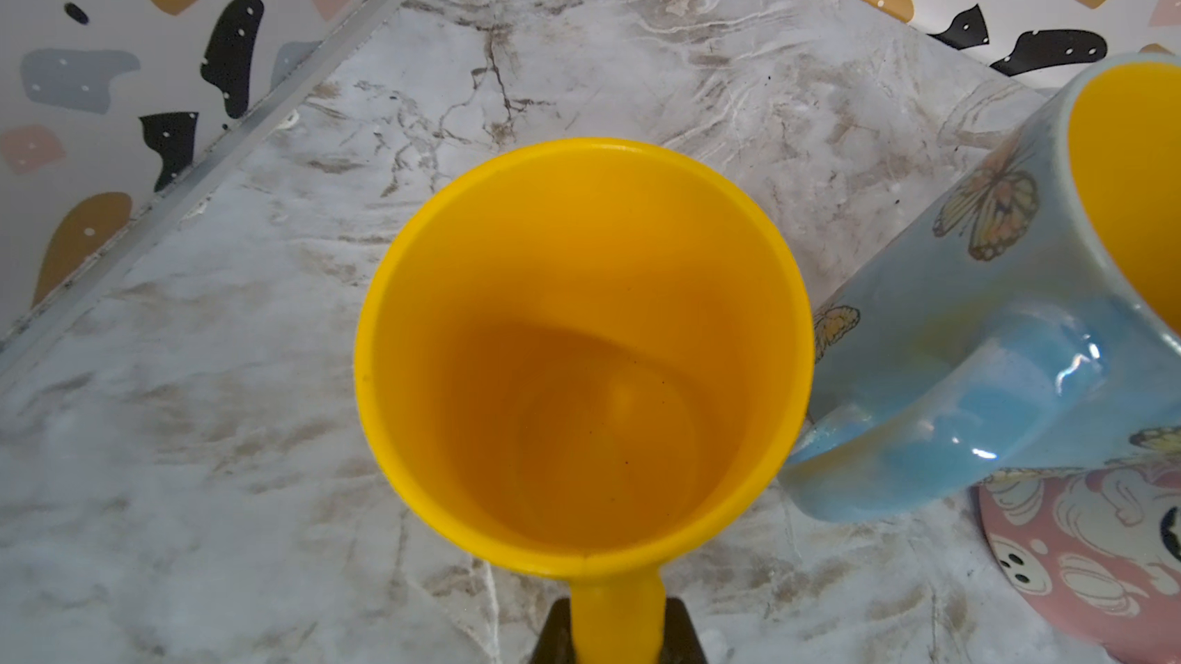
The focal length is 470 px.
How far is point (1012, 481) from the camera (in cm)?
17.5
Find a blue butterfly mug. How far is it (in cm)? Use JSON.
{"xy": [1073, 322], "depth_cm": 9.3}
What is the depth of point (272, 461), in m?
0.165
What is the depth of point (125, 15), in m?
0.200
